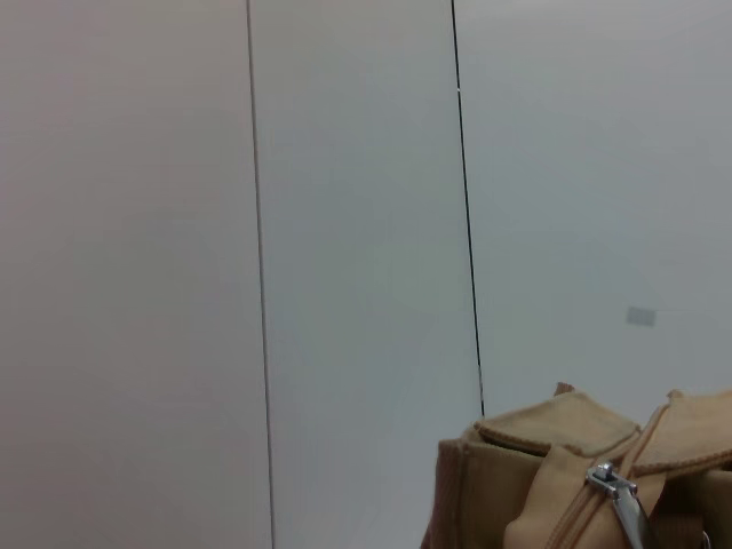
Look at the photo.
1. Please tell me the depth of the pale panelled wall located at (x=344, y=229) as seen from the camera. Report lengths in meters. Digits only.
0.691
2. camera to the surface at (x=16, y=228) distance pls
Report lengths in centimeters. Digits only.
39.3
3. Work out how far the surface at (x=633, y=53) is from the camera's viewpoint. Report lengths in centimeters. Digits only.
83.1
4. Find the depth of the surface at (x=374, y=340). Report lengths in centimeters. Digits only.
71.1
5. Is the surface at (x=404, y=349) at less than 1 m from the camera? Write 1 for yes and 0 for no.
1
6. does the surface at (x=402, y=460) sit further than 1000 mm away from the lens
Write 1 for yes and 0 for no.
0
